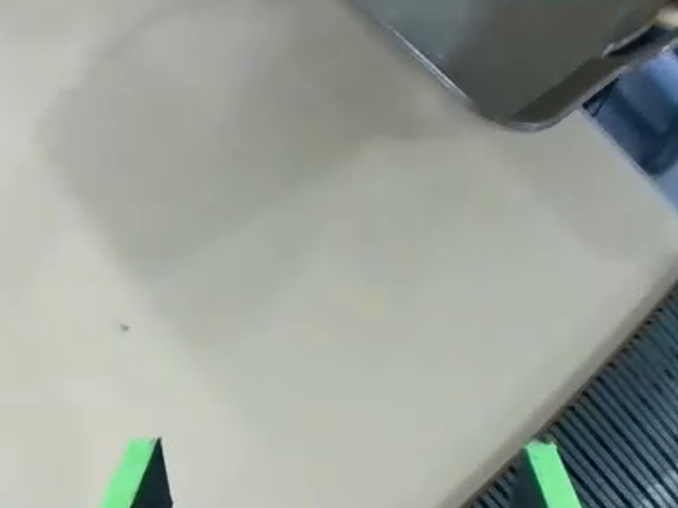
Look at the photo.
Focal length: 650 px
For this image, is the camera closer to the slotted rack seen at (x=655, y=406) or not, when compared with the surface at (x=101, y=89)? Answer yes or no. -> Yes
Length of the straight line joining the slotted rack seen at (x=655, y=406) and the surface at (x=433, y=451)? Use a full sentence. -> In the real scene, the slotted rack seen at (x=655, y=406) and the surface at (x=433, y=451) are separated by 17.7 cm, point to point.
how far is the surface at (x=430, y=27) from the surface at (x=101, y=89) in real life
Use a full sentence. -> The distance from the surface at (x=101, y=89) to the surface at (x=430, y=27) is 33.0 cm.
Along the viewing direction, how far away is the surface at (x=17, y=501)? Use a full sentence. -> The photo places the surface at (x=17, y=501) at a depth of 43.1 cm.
